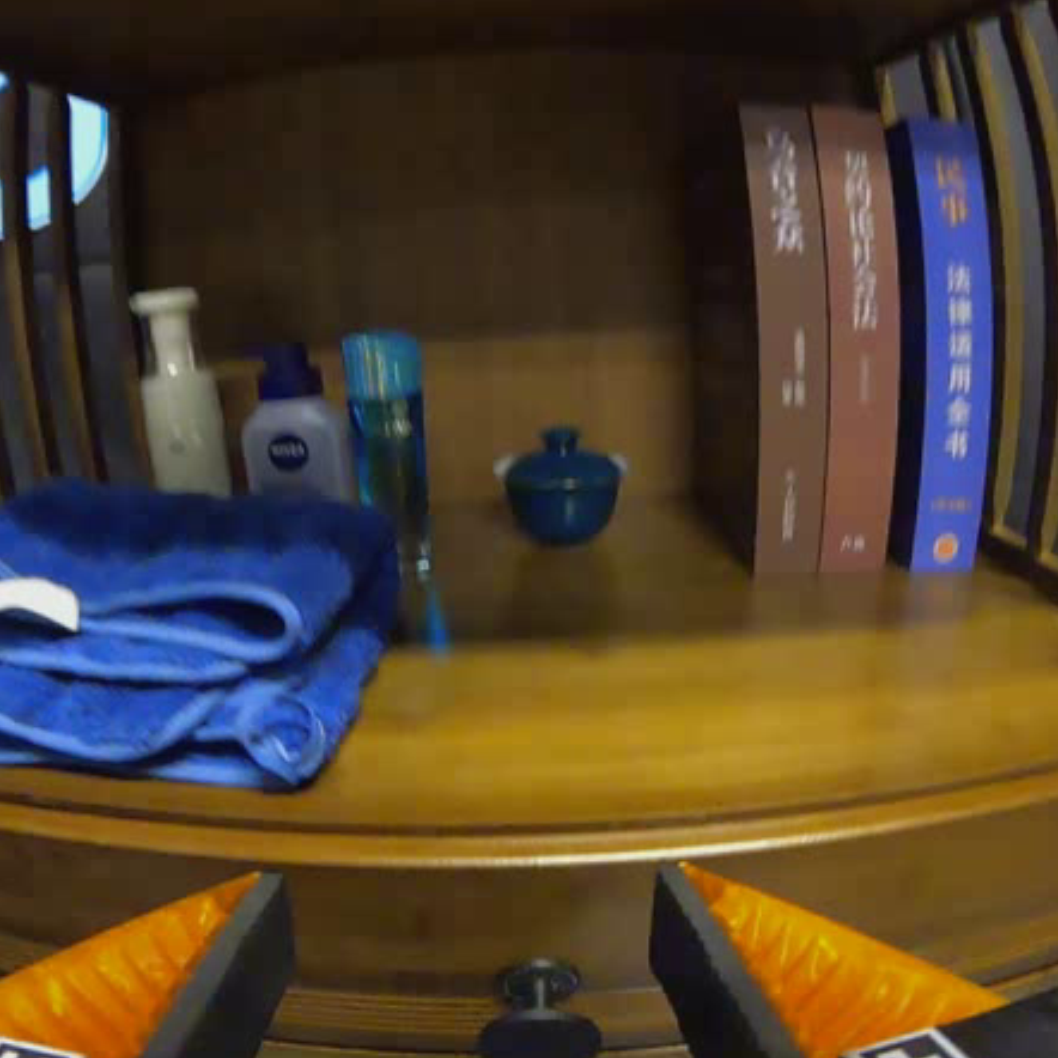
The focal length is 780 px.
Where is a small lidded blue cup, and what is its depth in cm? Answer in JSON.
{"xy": [563, 487], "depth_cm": 41.5}
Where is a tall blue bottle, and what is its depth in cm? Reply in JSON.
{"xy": [388, 475], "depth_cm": 40.5}
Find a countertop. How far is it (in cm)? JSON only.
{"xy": [743, 690], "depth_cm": 27.7}
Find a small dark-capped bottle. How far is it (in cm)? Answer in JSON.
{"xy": [295, 427], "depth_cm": 42.4}
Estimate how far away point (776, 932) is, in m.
0.112
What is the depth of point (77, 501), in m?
0.327
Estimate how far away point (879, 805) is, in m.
0.207
